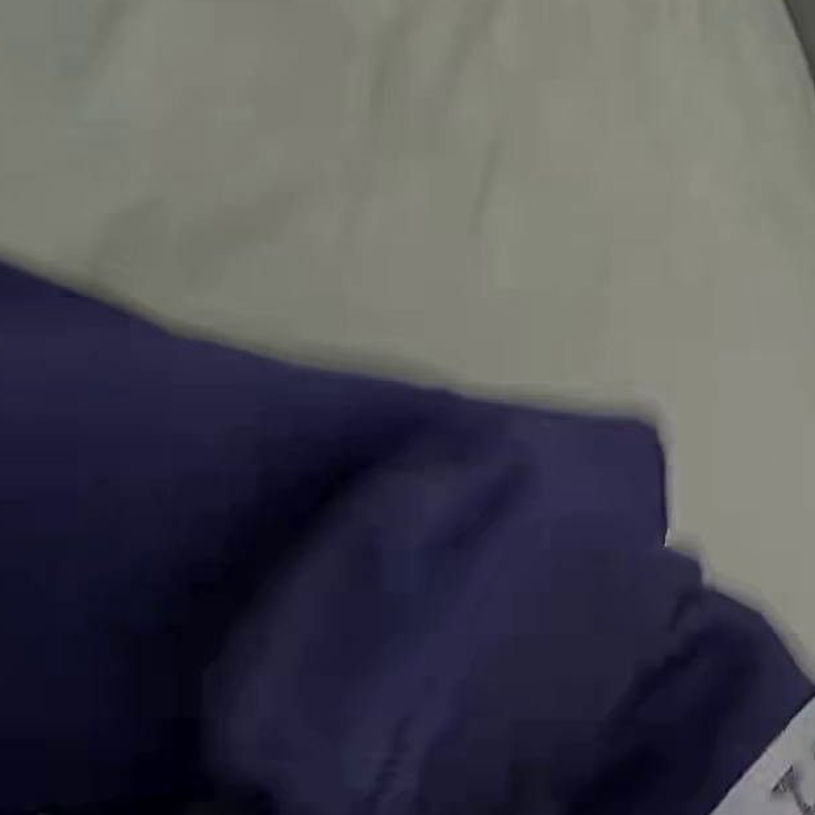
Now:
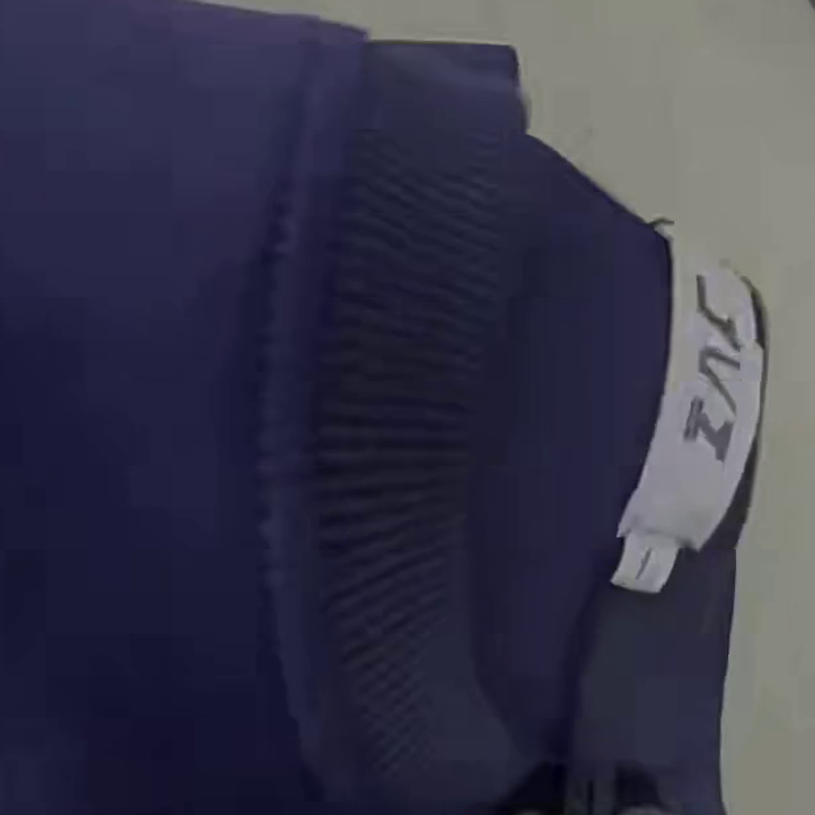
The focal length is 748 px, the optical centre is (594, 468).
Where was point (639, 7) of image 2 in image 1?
[699, 229]
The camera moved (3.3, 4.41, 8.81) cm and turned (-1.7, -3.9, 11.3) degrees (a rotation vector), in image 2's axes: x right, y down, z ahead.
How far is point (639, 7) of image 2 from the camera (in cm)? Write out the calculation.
Same point in image 1: (699, 229)
Lens distortion: too large to triangulate
Depth ~ 26.3 cm
